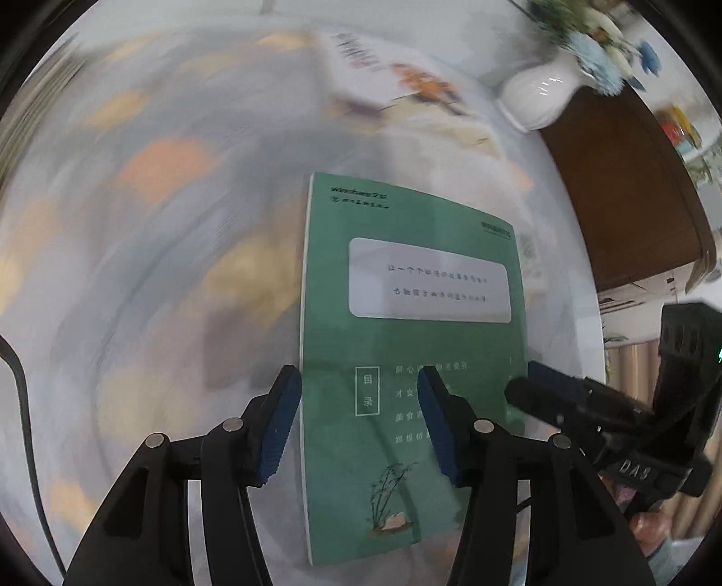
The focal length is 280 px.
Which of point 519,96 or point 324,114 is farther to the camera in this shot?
point 519,96

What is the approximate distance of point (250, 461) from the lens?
0.204ft

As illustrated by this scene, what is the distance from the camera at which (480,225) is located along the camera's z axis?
205 millimetres

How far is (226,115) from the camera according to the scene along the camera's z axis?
14.8cm

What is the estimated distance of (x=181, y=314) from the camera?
0.117 metres

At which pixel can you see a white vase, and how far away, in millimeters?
(537,97), 254 millimeters

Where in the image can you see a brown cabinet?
[627,180]

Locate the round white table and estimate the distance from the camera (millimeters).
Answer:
[582,280], 298 millimeters

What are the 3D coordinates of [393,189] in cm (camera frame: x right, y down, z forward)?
(2.5, -7.6, 18.0)

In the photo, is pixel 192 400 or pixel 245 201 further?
pixel 245 201

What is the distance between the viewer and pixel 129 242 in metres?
0.111

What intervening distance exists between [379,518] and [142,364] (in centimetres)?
15.8

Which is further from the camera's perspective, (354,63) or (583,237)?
(583,237)

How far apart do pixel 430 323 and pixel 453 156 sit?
6.44 inches

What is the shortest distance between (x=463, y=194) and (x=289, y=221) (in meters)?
0.149

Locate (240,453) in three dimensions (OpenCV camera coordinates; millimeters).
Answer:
(-33, 43, 65)

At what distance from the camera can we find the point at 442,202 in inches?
7.65

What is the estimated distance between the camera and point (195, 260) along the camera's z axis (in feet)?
0.410

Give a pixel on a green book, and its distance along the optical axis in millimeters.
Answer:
(406, 343), 158 millimeters

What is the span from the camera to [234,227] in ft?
0.447

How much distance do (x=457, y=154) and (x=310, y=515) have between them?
0.990ft
